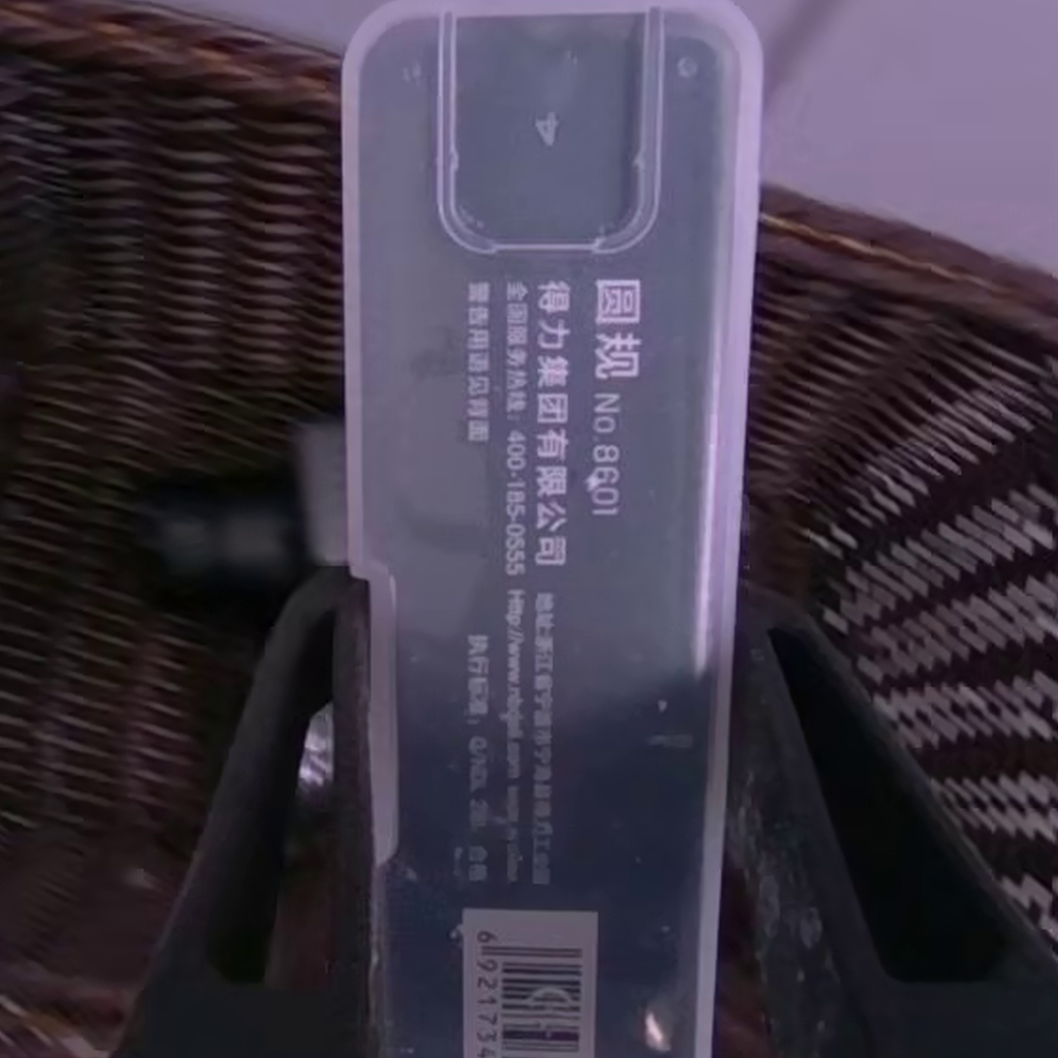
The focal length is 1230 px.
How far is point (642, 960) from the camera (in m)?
0.146
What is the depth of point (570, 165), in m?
0.127
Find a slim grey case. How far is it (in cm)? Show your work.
Location: (542, 585)
Edge pixels: (370, 636), (729, 636)
Apparent size = 729 - 370 = 359 px
True size ≈ 4.0 cm
Distance from the camera = focal length * true size / apparent size = 1230 * 4.0 / 359 = 13.7 cm
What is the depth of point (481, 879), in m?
0.146
